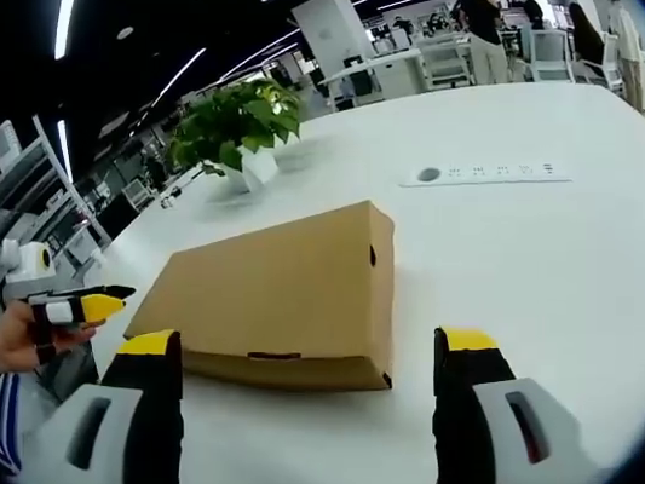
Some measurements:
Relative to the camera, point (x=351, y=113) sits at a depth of 33 in.
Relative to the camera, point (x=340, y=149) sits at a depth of 24 in.
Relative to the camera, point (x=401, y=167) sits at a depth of 17 in.
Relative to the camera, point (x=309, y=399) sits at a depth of 8 in.
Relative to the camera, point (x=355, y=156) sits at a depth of 22 in.
